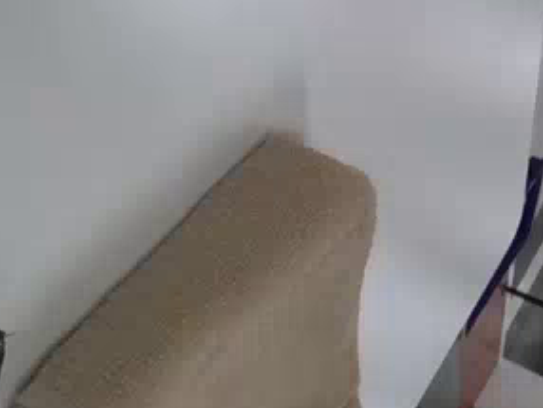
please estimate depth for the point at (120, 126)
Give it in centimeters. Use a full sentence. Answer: From the lens, the point at (120, 126) is about 27.5 cm away.
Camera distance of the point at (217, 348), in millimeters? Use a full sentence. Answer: From the viewpoint of this photo, the point at (217, 348) is 297 mm away.
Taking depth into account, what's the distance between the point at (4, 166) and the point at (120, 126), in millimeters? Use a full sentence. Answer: Measured point to point, the point at (4, 166) and the point at (120, 126) are 50 mm apart.
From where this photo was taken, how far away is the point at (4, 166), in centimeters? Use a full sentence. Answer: The distance between the lens and the point at (4, 166) is 23.7 cm.
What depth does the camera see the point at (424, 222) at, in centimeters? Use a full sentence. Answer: From the viewpoint of this photo, the point at (424, 222) is 61.5 cm away.
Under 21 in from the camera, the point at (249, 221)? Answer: Yes.
